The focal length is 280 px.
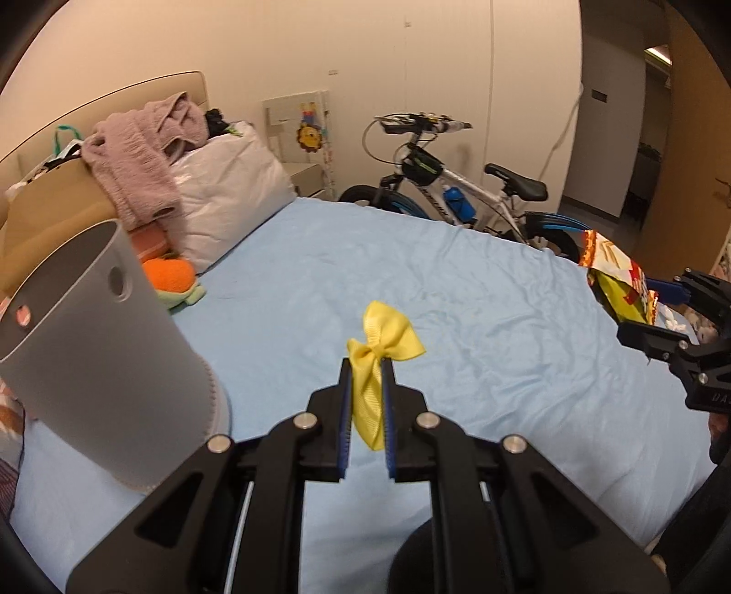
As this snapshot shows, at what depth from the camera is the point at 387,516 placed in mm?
248

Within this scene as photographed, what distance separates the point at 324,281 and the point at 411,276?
0.179m

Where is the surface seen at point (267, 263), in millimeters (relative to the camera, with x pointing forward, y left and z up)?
(628, 236, 81)

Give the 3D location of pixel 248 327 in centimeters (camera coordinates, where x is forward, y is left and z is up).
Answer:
(47.8, 21.7, -5.4)

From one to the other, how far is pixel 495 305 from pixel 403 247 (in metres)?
0.263

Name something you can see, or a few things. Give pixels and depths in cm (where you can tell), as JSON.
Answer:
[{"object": "yellow ribbon bow", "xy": [382, 346], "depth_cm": 12.6}, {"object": "bicycle", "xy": [460, 187], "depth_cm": 95.6}, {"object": "blue bed sheet", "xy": [456, 293], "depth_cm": 53.4}, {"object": "cardboard box", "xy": [50, 205]}, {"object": "orange plush toy", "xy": [171, 274], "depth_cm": 48.5}, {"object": "grey bin", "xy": [87, 346]}]

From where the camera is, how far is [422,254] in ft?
2.077

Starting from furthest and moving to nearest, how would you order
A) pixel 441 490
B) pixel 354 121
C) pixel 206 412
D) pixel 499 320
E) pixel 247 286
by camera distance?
pixel 354 121, pixel 247 286, pixel 499 320, pixel 206 412, pixel 441 490

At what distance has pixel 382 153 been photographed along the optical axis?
51.23 inches

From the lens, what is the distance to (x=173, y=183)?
1.547ft

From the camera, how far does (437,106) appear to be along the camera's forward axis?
102.6cm

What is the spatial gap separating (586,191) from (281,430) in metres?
3.272

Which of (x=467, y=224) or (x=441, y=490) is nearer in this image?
(x=441, y=490)

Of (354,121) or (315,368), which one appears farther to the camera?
(354,121)

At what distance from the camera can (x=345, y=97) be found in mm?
1170

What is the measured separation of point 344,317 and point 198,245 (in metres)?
0.401

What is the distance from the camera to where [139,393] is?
0.180 meters

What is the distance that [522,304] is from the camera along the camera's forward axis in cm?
50.1
